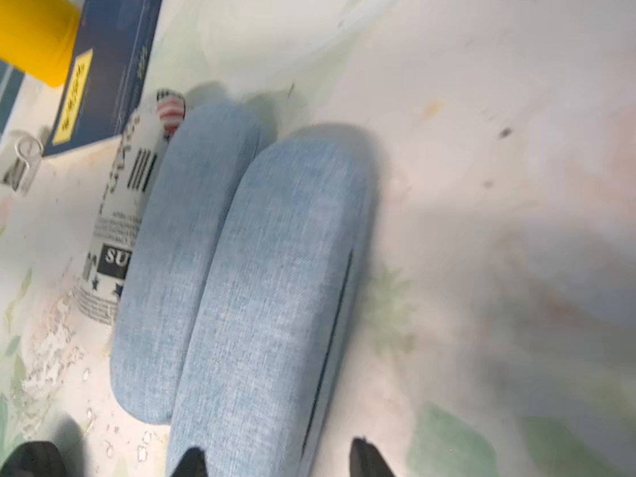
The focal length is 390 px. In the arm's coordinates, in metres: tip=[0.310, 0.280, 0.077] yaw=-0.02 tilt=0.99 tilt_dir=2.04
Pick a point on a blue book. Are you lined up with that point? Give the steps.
Blue book: at (119, 18)
Spot straight below the gripper: (383, 439)
Gap right in the image ≈ -0.222 m
Gap up in the image ≈ 0.329 m
Image right, in the arm's axes = (cos(yaw), sin(yaw)) = (cos(-0.02), sin(-0.02)) = (1.000, -0.020)
Image up, in the arm's axes = (-sin(yaw), cos(yaw)) = (0.020, 1.000)
Move = gap right × image right + gap up × image up = -0.222 × (1.000, -0.020) + 0.329 × (0.020, 1.000) = (-0.215, 0.333) m
New position = tip + move = (0.310, 0.280) + (-0.215, 0.333) = (0.095, 0.613) m
Distance to move = √((-0.215)² + 0.333²) = 0.396 m
Lined up (within 0.02 m)? 0.396 ≥ 0.02, so no
